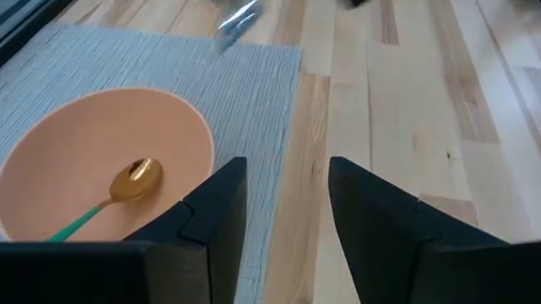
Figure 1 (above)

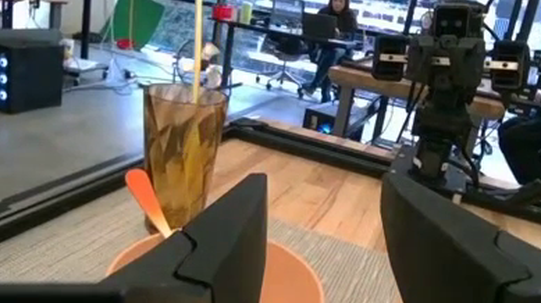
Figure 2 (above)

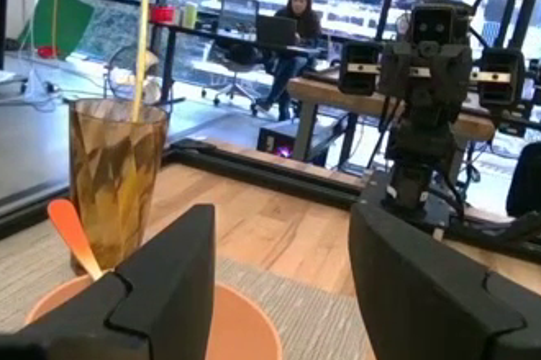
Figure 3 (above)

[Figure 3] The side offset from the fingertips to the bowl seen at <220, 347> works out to 2.2 cm to the left.
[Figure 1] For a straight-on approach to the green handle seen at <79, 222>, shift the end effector 13.0 cm to the left and 9.0 cm down.
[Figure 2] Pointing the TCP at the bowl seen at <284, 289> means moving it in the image down.
